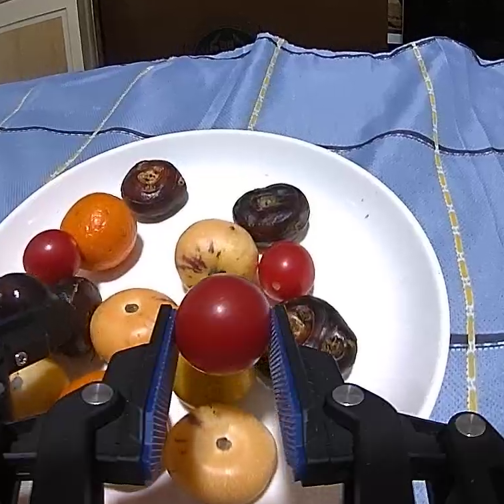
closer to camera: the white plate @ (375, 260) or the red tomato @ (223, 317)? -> the red tomato
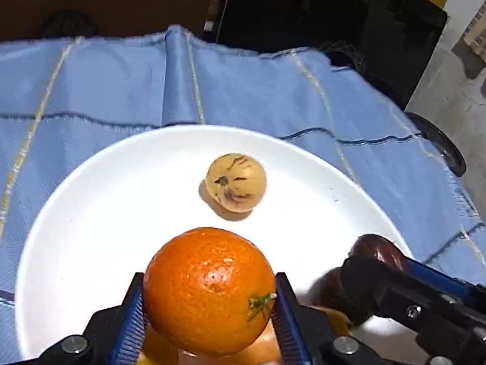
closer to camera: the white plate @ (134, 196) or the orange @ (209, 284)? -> the orange
